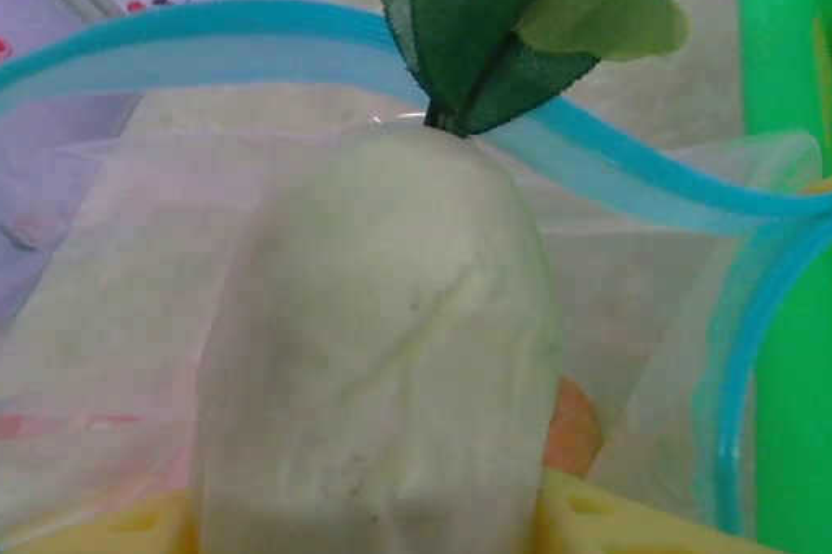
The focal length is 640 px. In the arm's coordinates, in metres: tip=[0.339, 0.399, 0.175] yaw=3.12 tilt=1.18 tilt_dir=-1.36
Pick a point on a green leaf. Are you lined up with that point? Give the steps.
Green leaf: pixel (603, 5)
Going straight down, the gripper lands at: (357, 513)
Offset right in the picture ≈ 0.055 m
Offset up in the picture ≈ 0.047 m
Picture right, in the arm's axes = (cos(yaw), sin(yaw)) = (cos(3.12), sin(3.12)) = (-1.000, 0.022)
Picture up, in the arm's axes = (-sin(yaw), cos(yaw)) = (-0.022, -1.000)
Move = offset right × picture right + offset up × picture up = 0.055 × (-1.000, 0.022) + 0.047 × (-0.022, -1.000) = (-0.056, -0.046) m
Target = tip + move = (0.339, 0.399) + (-0.056, -0.046) = (0.283, 0.353) m
Distance to move = √((-0.056)² + (-0.046)²) = 0.072 m
Lined up (within 0.02 m)? 0.072 ≥ 0.02, so no
